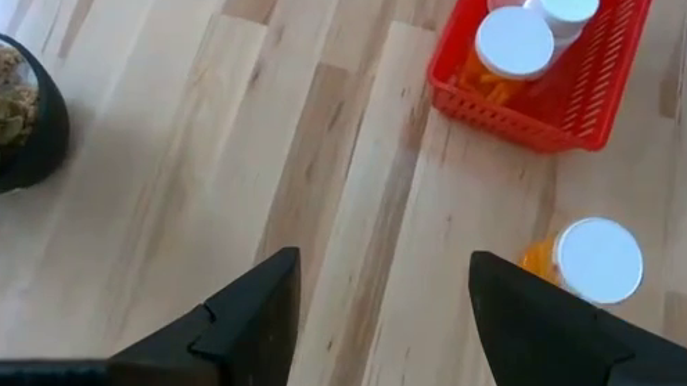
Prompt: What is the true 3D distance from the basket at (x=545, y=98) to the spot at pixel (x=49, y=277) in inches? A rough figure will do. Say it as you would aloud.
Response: Fourteen inches

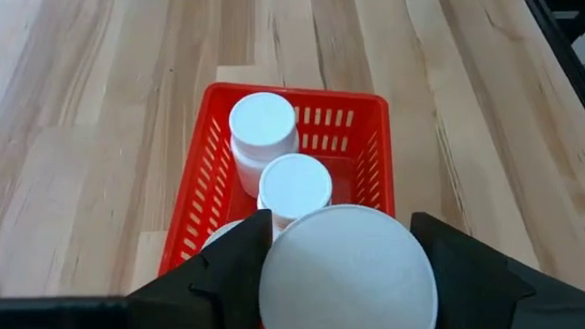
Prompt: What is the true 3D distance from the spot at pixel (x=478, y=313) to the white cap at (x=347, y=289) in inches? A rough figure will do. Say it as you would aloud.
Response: One inch

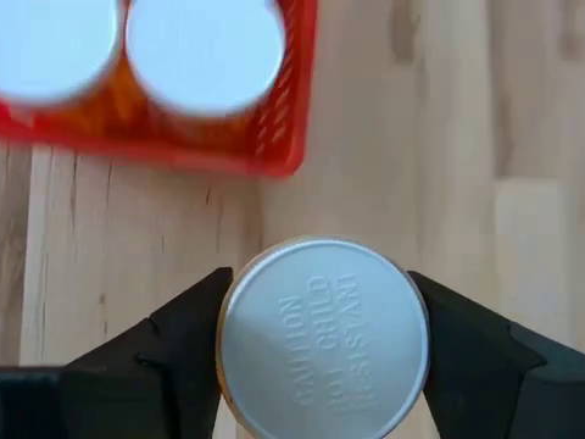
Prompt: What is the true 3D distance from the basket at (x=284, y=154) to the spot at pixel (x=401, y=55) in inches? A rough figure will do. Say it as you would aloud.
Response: Four inches

